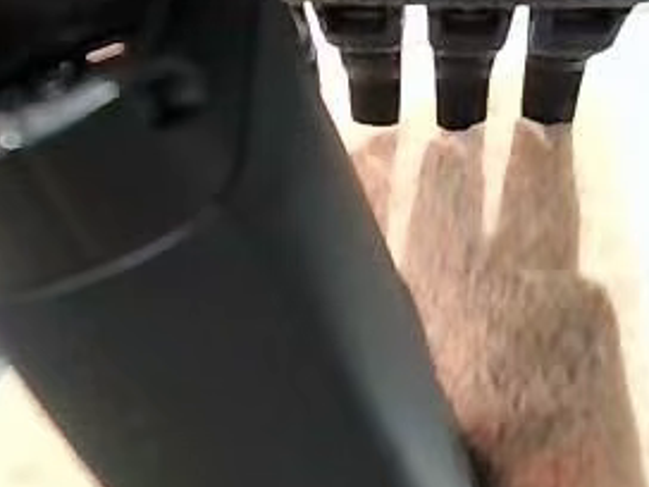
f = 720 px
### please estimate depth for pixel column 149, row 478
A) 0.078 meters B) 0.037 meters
A) 0.078 meters

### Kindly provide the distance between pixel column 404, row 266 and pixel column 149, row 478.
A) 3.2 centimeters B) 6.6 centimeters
B) 6.6 centimeters

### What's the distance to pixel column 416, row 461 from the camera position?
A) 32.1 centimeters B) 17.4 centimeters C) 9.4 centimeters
C) 9.4 centimeters

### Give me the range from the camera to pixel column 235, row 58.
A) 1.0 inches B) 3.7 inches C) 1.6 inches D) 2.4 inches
D) 2.4 inches

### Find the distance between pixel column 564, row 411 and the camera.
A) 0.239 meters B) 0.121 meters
B) 0.121 meters

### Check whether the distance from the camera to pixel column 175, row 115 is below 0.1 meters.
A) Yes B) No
A) Yes

